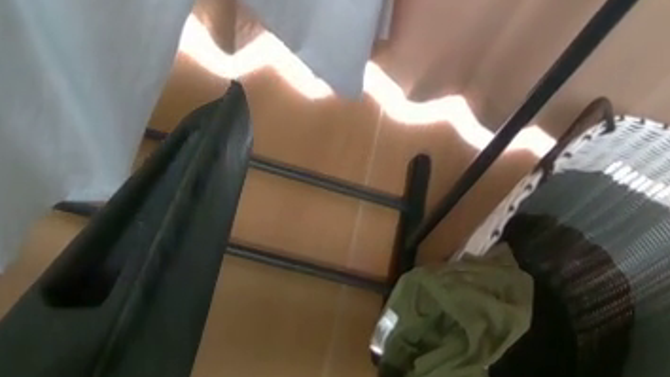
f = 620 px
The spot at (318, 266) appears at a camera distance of 1.01m.
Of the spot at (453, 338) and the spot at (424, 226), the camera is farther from the spot at (424, 226).
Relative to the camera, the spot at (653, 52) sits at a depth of 0.95m.
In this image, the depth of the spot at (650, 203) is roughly 0.87m.
